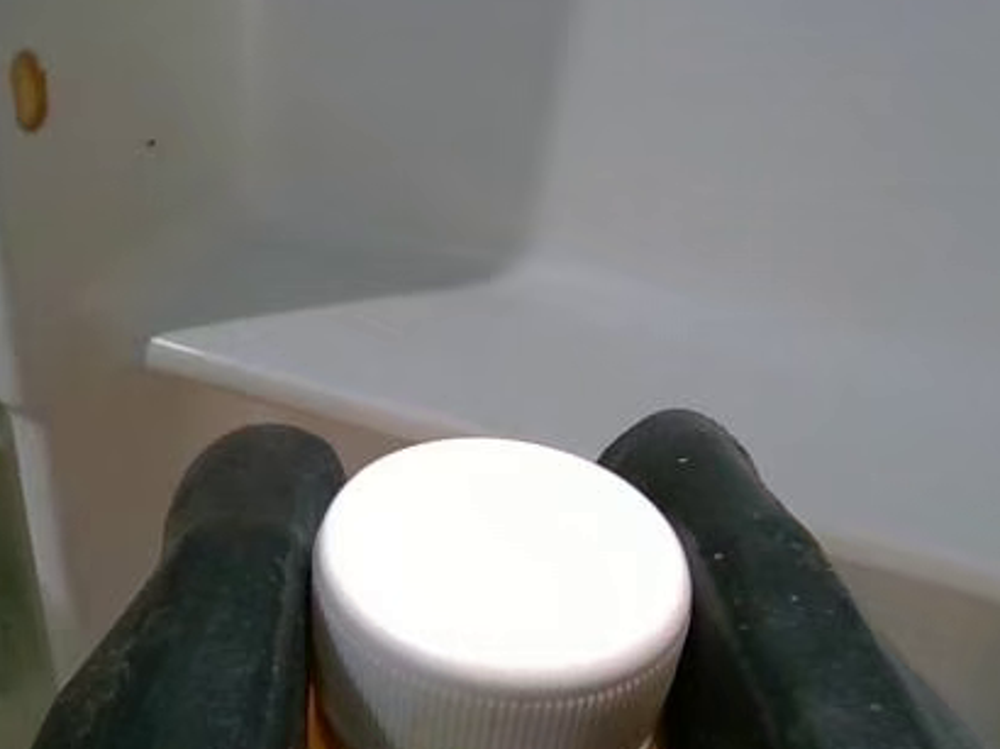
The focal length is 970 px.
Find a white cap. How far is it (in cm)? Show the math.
Position in the image: (503, 586)
Endpoints: (318, 645), (681, 645)
Span in the image = 681 - 318 = 363 px
Real span ≈ 2.5 cm
Depth = focal length × real span / span in the image = 970 × 2.5 / 363 = 6.7 cm
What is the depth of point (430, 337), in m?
0.217
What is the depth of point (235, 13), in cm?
22.7
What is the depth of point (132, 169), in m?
0.219
